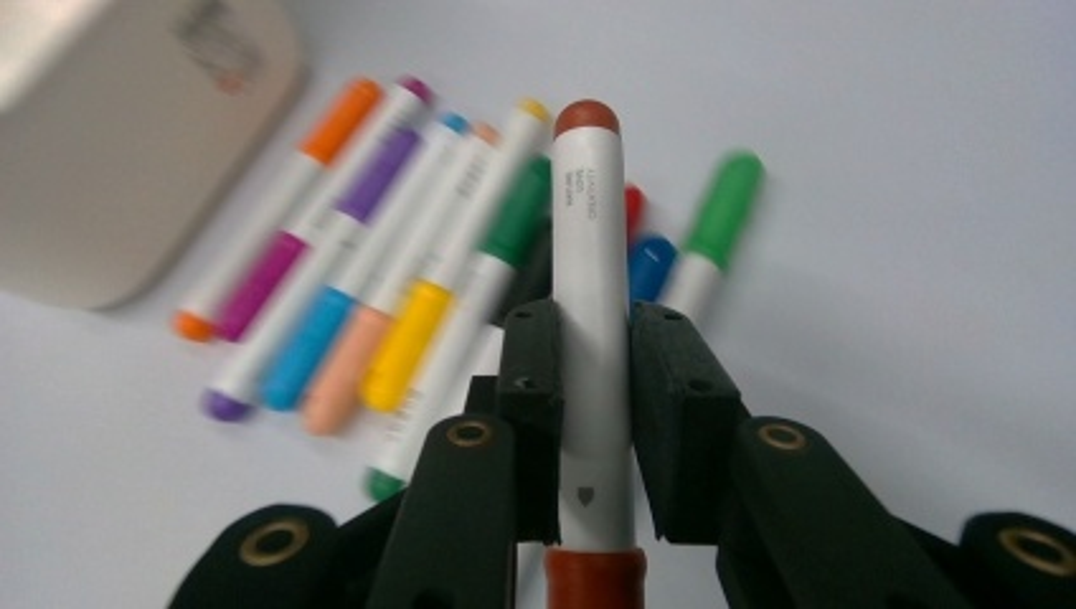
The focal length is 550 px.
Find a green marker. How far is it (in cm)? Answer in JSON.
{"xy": [704, 257], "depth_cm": 18.5}
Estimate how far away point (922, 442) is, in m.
0.154
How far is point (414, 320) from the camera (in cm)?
18.9
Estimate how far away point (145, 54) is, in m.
0.208
